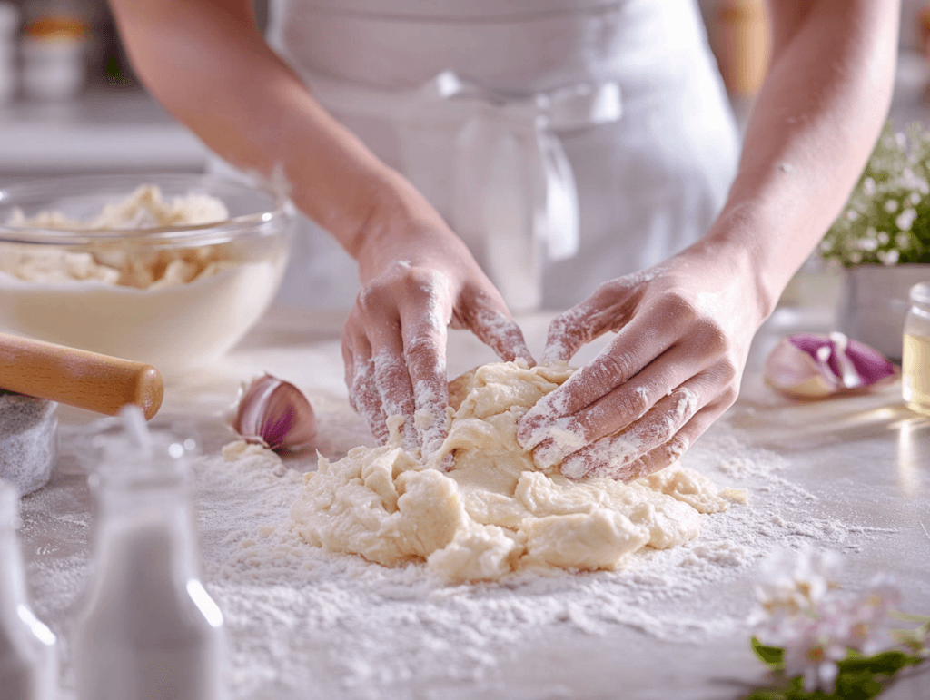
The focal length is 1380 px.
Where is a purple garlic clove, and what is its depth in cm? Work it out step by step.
Pixel: (825, 365)
Edge pixels: (766, 365), (894, 366)
Apparent span = sqrt((894 - 766)^2 + (366 - 365)^2) = 128 px
True span ≈ 8.5 cm
Depth = focal length * true span / apparent span = 1380 * 8.5 / 128 = 91.6 cm
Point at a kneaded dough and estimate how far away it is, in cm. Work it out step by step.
Pixel: (492, 495)
Edge pixels: (302, 495), (727, 502)
Apparent span = sqrt((727 - 302)^2 + (502 - 495)^2) = 425 px
True span ≈ 21.5 cm
Depth = focal length * true span / apparent span = 1380 * 21.5 / 425 = 69.8 cm
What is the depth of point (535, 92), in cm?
106.0
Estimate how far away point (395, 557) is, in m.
0.681
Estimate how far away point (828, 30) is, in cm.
92.5
